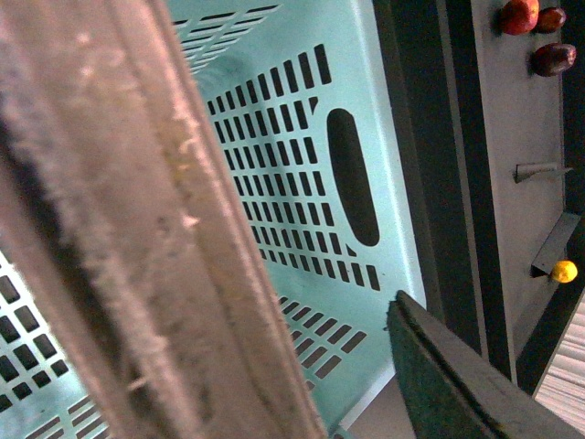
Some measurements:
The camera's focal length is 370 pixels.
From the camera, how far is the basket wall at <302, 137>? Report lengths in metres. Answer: 0.286 metres
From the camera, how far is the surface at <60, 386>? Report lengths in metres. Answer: 0.292 metres
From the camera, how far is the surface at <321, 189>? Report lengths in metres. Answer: 0.297 metres
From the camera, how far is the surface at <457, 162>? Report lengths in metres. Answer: 0.560 metres
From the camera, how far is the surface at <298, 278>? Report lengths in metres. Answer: 0.370 metres
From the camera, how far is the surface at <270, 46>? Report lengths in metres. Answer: 0.261 metres
